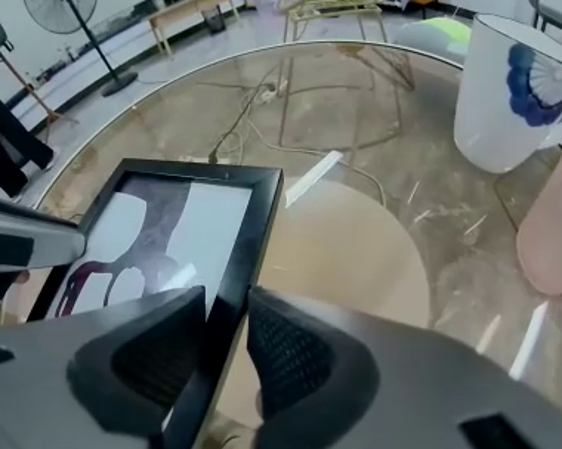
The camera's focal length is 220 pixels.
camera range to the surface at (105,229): 13.4 cm
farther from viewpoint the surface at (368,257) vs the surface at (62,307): the surface at (368,257)
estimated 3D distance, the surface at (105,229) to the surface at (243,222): 10.5 cm
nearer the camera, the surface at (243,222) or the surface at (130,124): the surface at (243,222)
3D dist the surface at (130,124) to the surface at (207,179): 24.0 cm
